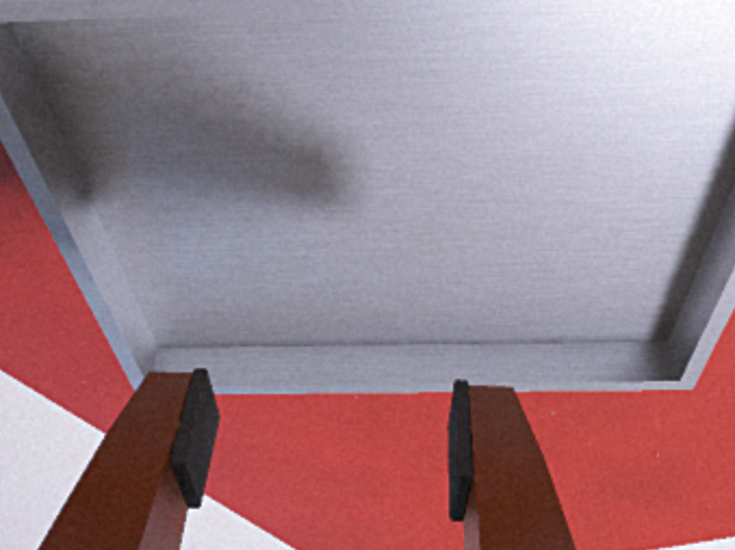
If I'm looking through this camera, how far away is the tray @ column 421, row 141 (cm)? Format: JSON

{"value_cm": 14.6}

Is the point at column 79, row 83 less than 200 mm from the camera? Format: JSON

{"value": true}

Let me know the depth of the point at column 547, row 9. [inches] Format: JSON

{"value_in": 4.9}

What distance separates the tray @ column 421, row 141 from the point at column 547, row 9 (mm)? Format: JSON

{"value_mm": 35}

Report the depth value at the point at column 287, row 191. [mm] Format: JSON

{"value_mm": 157}

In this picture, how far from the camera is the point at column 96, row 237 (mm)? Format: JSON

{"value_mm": 163}

